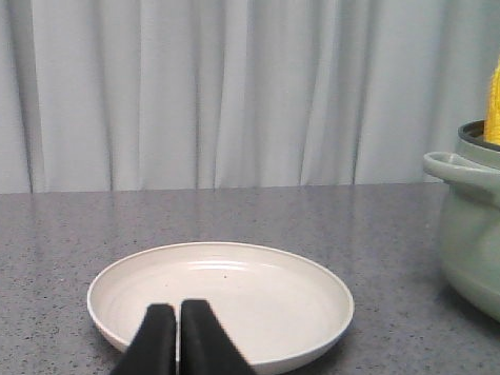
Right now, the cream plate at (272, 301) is 0.32 m from the gripper tips.
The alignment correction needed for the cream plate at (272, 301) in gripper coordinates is 0.08 m to the right and 0.16 m down.
